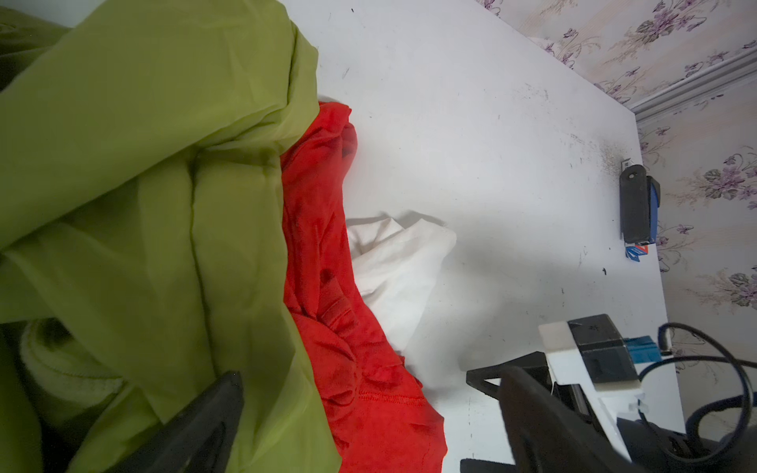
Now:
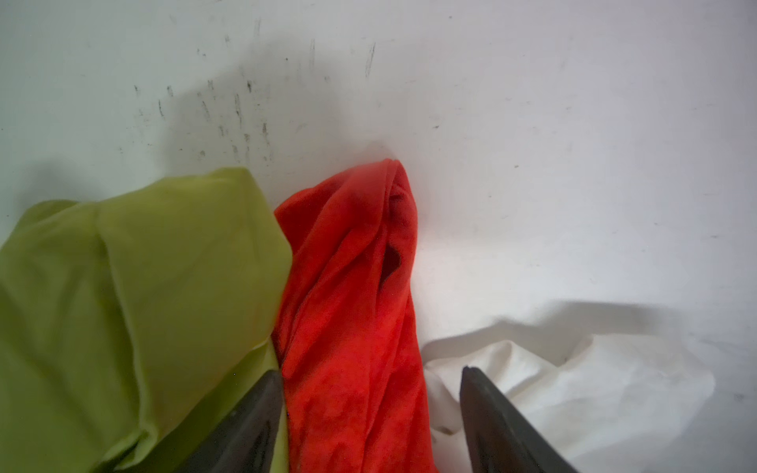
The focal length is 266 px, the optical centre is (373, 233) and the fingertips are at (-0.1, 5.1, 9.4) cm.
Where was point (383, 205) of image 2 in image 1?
[342, 127]
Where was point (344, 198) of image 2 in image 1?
[328, 109]
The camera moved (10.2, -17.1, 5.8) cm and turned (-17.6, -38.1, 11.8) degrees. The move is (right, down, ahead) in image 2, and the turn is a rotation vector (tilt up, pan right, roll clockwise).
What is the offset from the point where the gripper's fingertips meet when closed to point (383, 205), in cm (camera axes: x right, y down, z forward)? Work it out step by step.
Same point in image 1: (342, 127)
Lens distortion: small
Corrected for the turn = (342, 127) rotated by (17.6, 38.1, -11.8) degrees = (507, -23)
Shift in y = -23 - 205 = -228 px
Pixels from centre = -23 - 233 = -256 px
Depth = (focal length × move down - pixels from centre × move ahead) / shift = (266 × (-17.1) - (-256) × 5.8) / (-228) = (-4548.6 - (-1484.8)) / (-228) = -3063.8 / (-228) = 13.4 cm
Right of the camera = (x - centre x) × depth / focal length = (383 - 373) × 13.4 / 266 = 0.5 cm
Down from the camera = (y - centre y) × depth / focal length = (205 - 233) × 13.4 / 266 = -1.4 cm
Offset = (right, down, depth) - fingertips = (0.5, -1.4, 13.4) - (-0.1, 5.1, 9.4) = (0.6, -6.5, 4.0) cm
Would closing now pinch that exact spot? no
